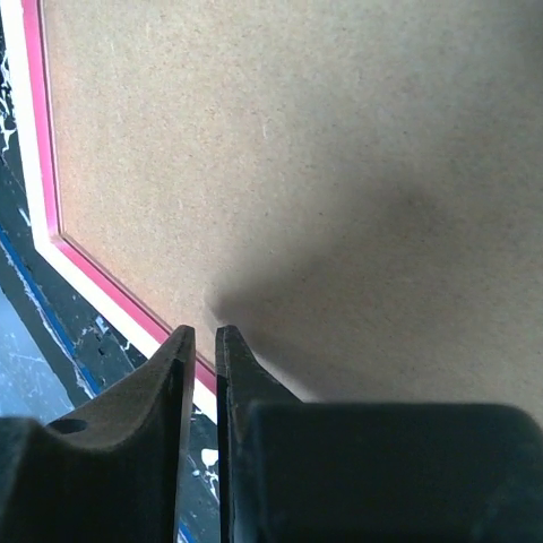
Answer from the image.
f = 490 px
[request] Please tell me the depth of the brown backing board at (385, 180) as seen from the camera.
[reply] approx. 9.7 centimeters
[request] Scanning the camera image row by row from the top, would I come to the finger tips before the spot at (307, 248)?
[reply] no
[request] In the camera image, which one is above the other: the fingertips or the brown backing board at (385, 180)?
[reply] the brown backing board at (385, 180)
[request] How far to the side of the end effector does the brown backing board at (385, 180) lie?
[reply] 3.9 centimeters right
